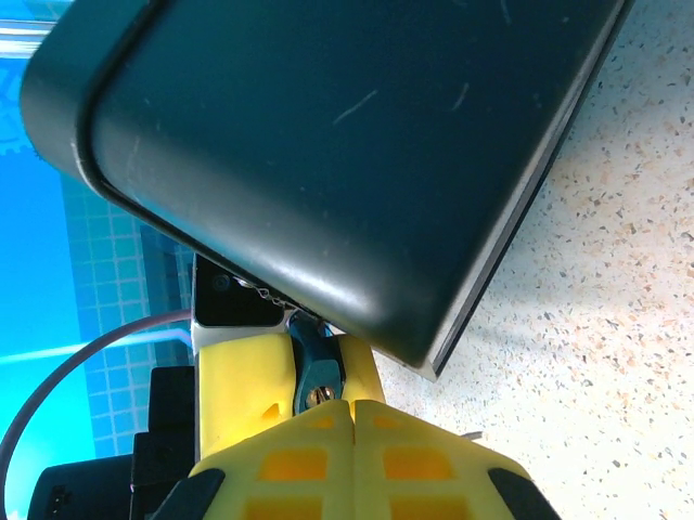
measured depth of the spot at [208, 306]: 19.7 centimeters
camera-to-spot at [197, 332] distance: 19.7 centimeters
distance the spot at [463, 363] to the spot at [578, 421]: 10.8 centimeters
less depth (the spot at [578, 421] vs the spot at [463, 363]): the spot at [578, 421]
